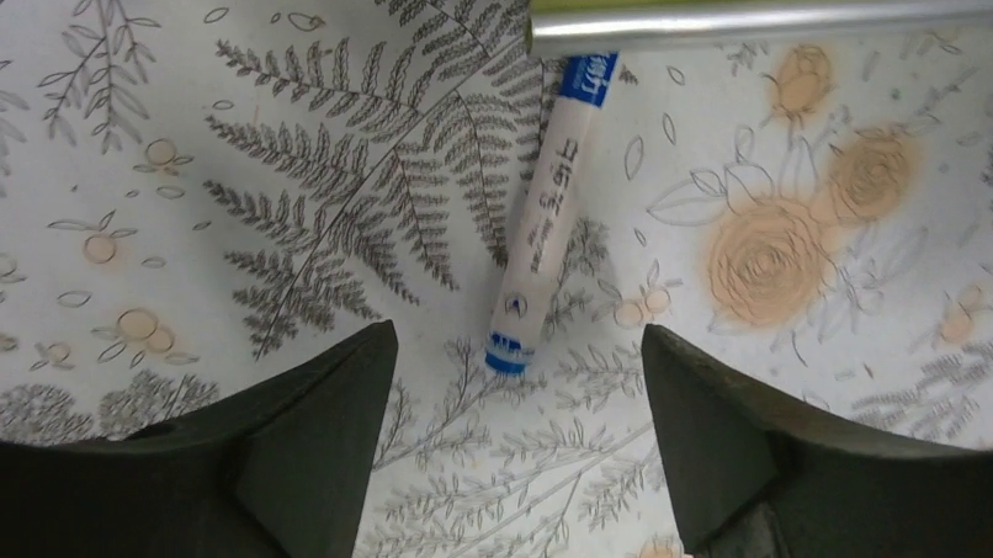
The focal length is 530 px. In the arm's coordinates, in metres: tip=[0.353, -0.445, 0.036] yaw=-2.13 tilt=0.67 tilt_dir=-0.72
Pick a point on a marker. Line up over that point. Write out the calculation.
Marker: at (527, 287)
Spot straight below the gripper: (514, 328)
Offset right in the image ≈ 0.004 m
Offset up in the image ≈ 0.012 m
Image right, in the arm's axes = (cos(yaw), sin(yaw)) = (cos(-2.13), sin(-2.13)) = (-0.531, -0.848)
Image up, in the arm's axes = (-sin(yaw), cos(yaw)) = (0.848, -0.531)
Move = offset right × image right + offset up × image up = 0.004 × (-0.531, -0.848) + 0.012 × (0.848, -0.531) = (0.008, -0.010) m
Target = tip + move = (0.353, -0.445) + (0.008, -0.010) = (0.361, -0.455) m
Distance to move = √(0.008² + (-0.010)²) = 0.013 m
Lined up before the move (within 0.02 m)? 0.013 < 0.02, so yes
